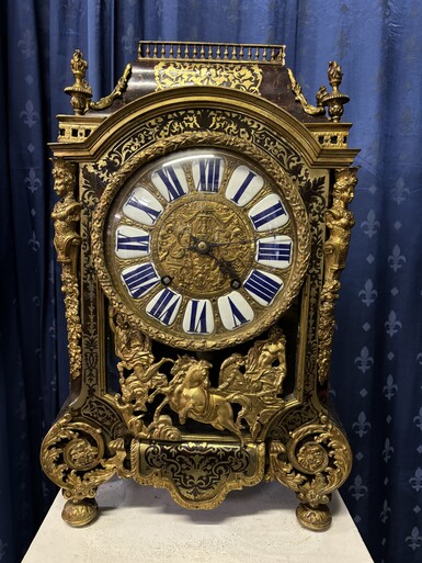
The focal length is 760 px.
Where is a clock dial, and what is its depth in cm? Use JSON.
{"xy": [204, 247], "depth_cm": 101.5}
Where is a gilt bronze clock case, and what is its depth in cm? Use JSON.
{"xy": [202, 279], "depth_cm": 102.8}
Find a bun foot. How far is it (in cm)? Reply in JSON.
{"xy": [80, 511], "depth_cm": 107.8}
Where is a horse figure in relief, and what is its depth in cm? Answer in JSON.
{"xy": [196, 396], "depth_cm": 105.0}
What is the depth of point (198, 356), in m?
1.057
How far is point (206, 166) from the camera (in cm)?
101.3
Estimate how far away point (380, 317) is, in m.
1.344
